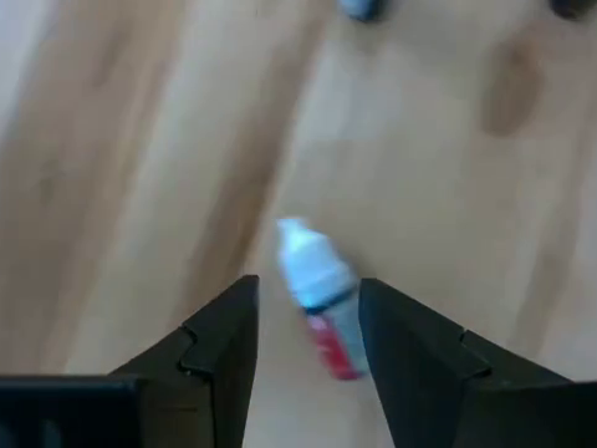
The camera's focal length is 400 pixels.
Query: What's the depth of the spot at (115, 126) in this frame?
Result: The spot at (115, 126) is at a depth of 4.8 in.
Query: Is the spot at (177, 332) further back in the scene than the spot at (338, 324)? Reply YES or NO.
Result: NO
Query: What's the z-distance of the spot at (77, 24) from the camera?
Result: Measured from the camera, the spot at (77, 24) is 4.8 in away.
